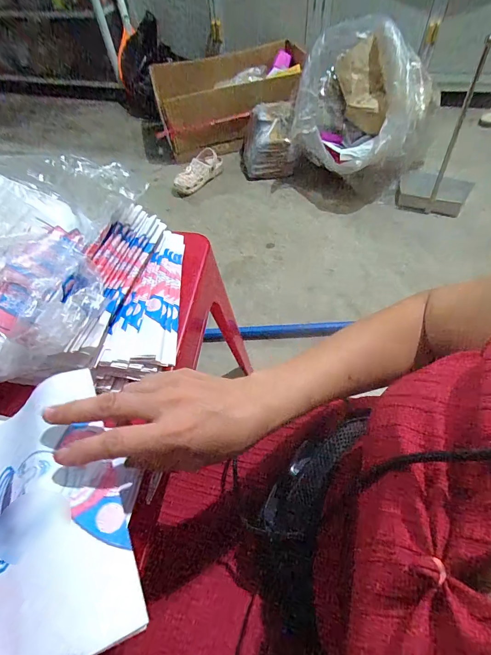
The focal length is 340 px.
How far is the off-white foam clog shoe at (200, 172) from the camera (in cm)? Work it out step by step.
Opposite edges: (175, 193), (218, 156)
Actual span parallel to the image plane ≈ 24.1 cm
Span in the image = sqrt((218 - 175)^2 + (193 - 156)^2) = 57 px
Distance from the camera = focal length * actual span / span in the image = 340 * 24.1 / 57 = 143.8 cm
